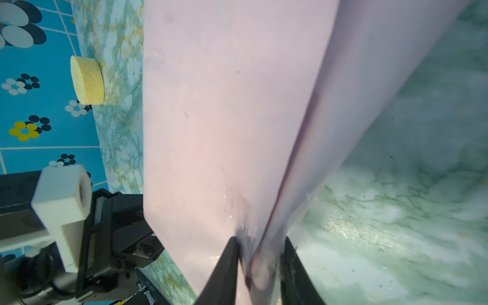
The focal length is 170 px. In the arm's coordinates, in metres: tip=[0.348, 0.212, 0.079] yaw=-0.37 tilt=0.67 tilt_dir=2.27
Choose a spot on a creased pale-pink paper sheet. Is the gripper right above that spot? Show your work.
Creased pale-pink paper sheet: at (234, 57)
Spot straight below the gripper: (256, 245)
Error right in the picture ≈ -0.004 m
Error up in the picture ≈ 0.090 m
Picture right, in the arm's axes = (cos(yaw), sin(yaw)) = (cos(-0.37), sin(-0.37)) = (0.932, -0.362)
Picture up, in the arm's axes = (-sin(yaw), cos(yaw)) = (0.362, 0.932)
Move = error right × picture right + error up × picture up = -0.004 × (0.932, -0.362) + 0.090 × (0.362, 0.932) = (0.029, 0.085) m
Target = tip + move = (0.348, 0.212) + (0.029, 0.085) = (0.377, 0.297) m
Distance to move = √(0.029² + 0.085²) = 0.090 m
Lined up (within 0.02 m)? 0.090 ≥ 0.02, so no
